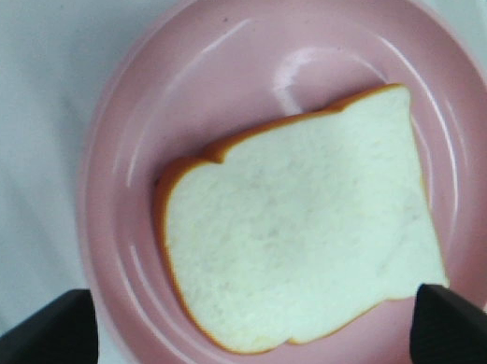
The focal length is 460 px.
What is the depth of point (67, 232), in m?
0.20
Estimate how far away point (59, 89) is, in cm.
18.8
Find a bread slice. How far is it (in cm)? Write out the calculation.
Location: (295, 227)
Opposite edges: (168, 271), (422, 189)
Apparent size = √((422 - 168)² + (271 - 189)²) = 267 px
True size ≈ 12.6 cm
Distance from the camera = focal length · true size / apparent size = 460 · 12.6 / 267 = 21.7 cm
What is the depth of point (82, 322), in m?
0.11
